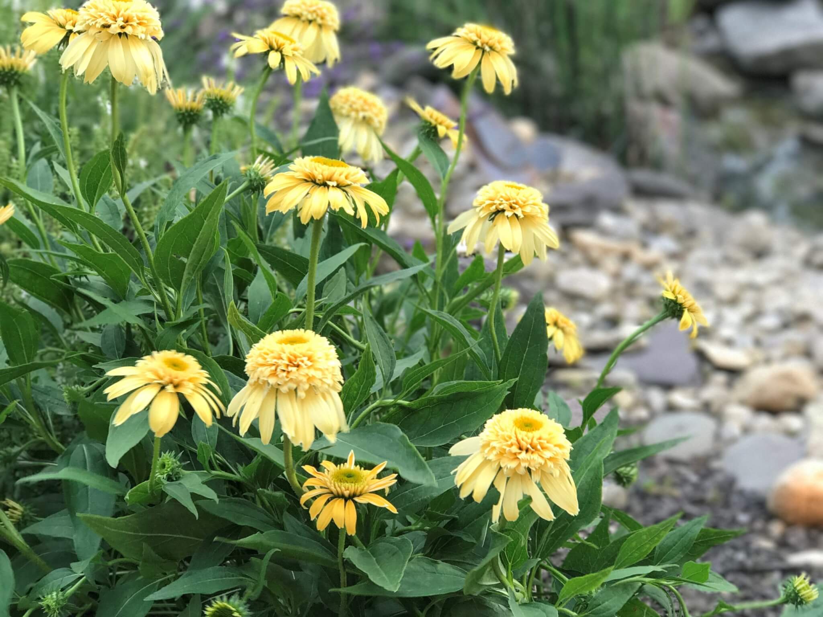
**Question:** I'm curious how wide the round flower head at (518, 463) is.
A. 7.4 centimetres
B. 4.0 centimetres
**Answer:** A

**Question:** Which is farther away in this picture, the green stem at (495, 300) or the flat gray stone at (761, 460)?
A. the green stem
B. the flat gray stone
**Answer:** B

**Question:** What is the direct line distance between the flat gray stone at (761, 460) and the green stem at (495, 300)?
A. 59.4 centimetres
B. 110.9 centimetres
C. 31.8 centimetres
**Answer:** B

**Question:** Check which of the round flower head at (518, 463) and the small rock at (778, 386) is farther from the camera.
A. the round flower head
B. the small rock
**Answer:** B

